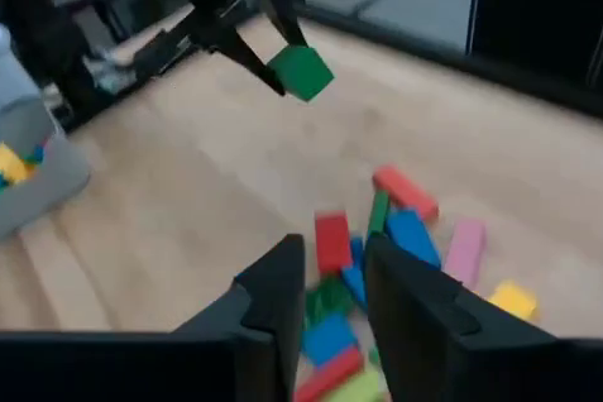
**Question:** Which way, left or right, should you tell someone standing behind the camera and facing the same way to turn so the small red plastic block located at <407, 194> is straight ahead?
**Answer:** Right.

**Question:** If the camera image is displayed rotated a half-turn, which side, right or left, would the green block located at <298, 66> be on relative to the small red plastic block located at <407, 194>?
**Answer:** Right.

